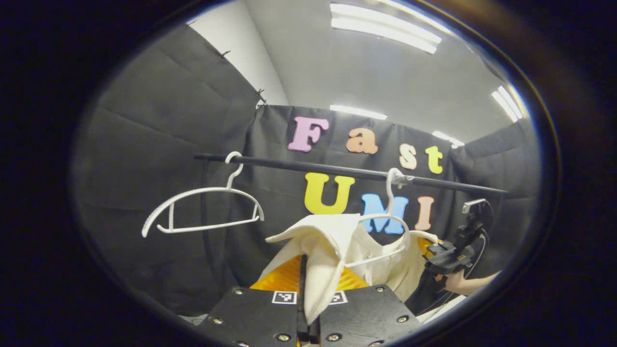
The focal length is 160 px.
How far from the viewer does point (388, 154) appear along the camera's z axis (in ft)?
2.720

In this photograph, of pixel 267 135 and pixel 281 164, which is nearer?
pixel 281 164

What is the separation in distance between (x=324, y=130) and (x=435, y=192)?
2.958 ft

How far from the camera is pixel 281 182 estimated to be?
35.97 inches

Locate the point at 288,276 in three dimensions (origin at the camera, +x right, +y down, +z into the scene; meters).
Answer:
(-0.014, 0.084, 0.090)

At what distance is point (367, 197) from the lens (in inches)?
33.02

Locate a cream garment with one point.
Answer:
[332, 250]

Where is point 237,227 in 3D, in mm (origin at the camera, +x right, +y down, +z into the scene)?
(-445, 372, 859)

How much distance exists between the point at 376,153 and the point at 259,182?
0.741 metres

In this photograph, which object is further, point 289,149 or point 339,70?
point 339,70

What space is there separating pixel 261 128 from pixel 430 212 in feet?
4.346

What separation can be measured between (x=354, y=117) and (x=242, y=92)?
87.3 centimetres

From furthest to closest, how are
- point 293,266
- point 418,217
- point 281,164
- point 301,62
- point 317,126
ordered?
point 301,62
point 317,126
point 418,217
point 281,164
point 293,266

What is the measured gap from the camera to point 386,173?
0.842 ft

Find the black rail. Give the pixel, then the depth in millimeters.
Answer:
(338,169), 277 millimeters

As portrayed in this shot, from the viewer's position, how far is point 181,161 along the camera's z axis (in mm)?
609

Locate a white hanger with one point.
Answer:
(390, 202)

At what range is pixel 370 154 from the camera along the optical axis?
2.842ft

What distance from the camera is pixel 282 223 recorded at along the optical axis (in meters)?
0.863

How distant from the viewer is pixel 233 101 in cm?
89.5
